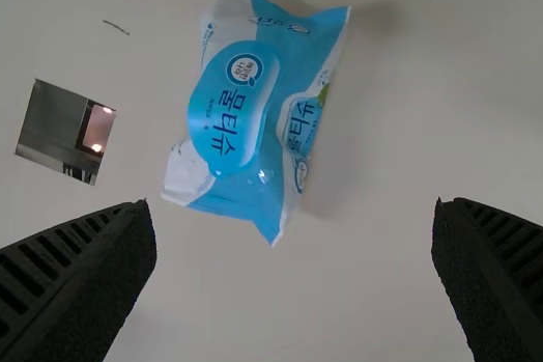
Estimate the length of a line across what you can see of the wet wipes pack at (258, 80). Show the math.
True span ~ 14.4 cm
Edge pixels: (222, 215), (279, 7)
Span in pixels = sqrt((279 - 222)**2 + (215 - 7)**2) = 216 px
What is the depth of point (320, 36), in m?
0.26
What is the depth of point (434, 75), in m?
0.27
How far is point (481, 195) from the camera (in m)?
0.27
